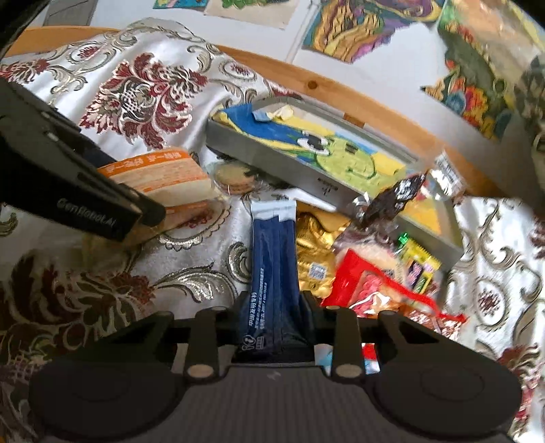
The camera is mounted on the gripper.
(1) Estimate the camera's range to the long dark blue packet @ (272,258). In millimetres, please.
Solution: 154 mm
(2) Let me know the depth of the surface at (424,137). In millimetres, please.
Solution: 411 mm
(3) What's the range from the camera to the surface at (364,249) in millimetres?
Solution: 224 mm
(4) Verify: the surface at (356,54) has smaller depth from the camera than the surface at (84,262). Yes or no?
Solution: no
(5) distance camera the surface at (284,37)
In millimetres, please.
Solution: 464 mm
